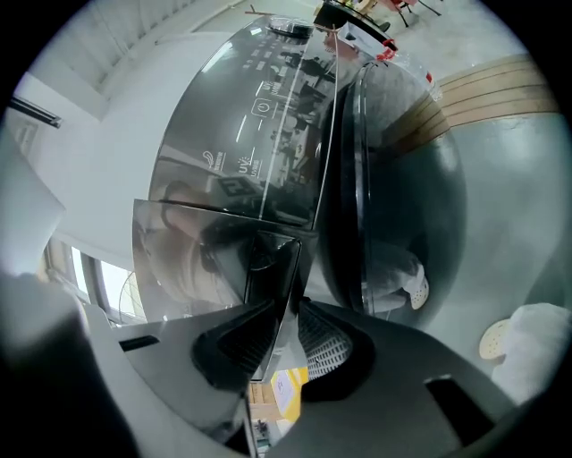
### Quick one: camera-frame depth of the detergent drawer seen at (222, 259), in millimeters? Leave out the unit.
104

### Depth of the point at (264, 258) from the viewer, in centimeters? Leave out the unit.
10.3

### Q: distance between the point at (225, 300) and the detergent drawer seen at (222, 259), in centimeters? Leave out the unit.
4.0

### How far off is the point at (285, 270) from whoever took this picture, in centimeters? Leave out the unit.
10.4

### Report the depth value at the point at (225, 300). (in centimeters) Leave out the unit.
10.9

